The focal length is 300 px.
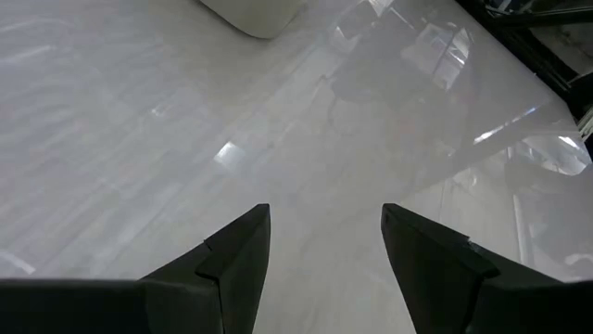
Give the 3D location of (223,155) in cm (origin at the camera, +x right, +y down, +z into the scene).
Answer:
(-3.9, -0.8, 15.5)

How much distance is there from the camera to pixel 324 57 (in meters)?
0.242

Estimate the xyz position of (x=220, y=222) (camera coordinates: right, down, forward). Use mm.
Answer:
(-36, 24, 138)

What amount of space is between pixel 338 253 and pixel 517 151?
0.310 m

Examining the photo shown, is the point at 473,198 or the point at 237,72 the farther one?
the point at 473,198

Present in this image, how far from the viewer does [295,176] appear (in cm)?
17.1

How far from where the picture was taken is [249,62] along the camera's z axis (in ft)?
0.644

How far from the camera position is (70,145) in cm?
12.1

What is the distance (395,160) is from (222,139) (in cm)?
13.1

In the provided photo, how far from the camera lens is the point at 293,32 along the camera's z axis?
23.7cm

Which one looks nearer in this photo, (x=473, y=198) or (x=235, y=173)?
(x=235, y=173)

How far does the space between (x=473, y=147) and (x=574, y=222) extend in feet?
0.536

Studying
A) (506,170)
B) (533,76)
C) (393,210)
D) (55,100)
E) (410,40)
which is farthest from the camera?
(533,76)

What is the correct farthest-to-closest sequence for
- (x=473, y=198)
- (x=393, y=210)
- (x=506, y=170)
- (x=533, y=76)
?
1. (x=533, y=76)
2. (x=506, y=170)
3. (x=473, y=198)
4. (x=393, y=210)

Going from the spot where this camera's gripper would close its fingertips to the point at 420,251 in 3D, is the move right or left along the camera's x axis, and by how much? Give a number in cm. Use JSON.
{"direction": "right", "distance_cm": 2.3}

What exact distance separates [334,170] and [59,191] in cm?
13.7

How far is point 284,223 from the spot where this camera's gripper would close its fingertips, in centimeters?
4.9

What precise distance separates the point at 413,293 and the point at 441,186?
0.175 m

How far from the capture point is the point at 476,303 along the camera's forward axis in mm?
60

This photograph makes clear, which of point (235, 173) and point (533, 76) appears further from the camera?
point (533, 76)

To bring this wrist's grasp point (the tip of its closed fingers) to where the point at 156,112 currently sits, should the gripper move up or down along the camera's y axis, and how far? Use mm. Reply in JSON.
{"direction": "up", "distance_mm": 48}

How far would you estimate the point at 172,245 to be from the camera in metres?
0.123

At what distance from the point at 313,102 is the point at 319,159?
0.046 metres

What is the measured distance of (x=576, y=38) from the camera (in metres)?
0.551

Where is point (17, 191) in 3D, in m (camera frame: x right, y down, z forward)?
(-0.101, 0.007, 0.106)

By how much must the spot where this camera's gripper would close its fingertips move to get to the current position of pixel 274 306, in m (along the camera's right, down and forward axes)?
(-0.021, 0.041, 0.023)

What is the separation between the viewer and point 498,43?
0.558 metres
